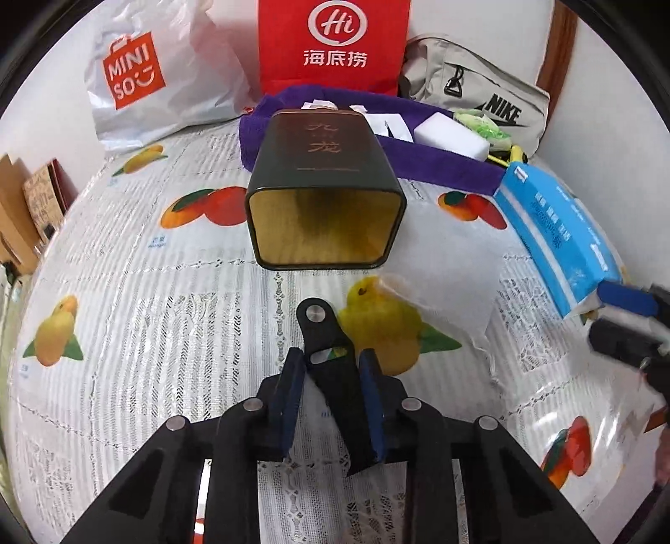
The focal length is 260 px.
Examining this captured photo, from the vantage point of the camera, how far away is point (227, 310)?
13.9cm

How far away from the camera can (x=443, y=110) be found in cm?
32.1

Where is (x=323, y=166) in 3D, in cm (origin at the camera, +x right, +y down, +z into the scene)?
(-0.4, -6.2, 11.8)

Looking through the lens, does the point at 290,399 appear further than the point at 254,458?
Yes

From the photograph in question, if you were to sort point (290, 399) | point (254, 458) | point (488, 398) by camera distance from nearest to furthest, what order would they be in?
point (254, 458), point (290, 399), point (488, 398)

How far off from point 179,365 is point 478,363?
17.1cm

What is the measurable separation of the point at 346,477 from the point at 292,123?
8.30 inches

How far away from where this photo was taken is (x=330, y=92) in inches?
12.08

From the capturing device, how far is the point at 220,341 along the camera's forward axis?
5.07 inches

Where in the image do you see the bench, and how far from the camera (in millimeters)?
(147, 272), 148 millimeters

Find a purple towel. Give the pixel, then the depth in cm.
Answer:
(440, 161), 21.1 cm

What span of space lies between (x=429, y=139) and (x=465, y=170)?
0.206ft

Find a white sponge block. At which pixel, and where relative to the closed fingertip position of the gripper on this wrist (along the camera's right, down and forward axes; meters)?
(451, 135), offset (0.137, -0.211, 0.099)

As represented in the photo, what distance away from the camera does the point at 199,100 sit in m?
0.236

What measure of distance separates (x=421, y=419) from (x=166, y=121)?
1.317 feet

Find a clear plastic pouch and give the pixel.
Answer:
(442, 276)

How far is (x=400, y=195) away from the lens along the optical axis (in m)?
0.116

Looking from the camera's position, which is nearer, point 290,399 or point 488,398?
point 290,399

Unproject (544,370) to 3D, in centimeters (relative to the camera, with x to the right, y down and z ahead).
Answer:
(15.1, 5.6, 12.9)

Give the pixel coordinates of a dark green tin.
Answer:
[323,183]

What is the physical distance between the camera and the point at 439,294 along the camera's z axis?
0.157 m

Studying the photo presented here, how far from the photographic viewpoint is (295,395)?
92 millimetres

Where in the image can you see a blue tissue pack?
(557, 247)
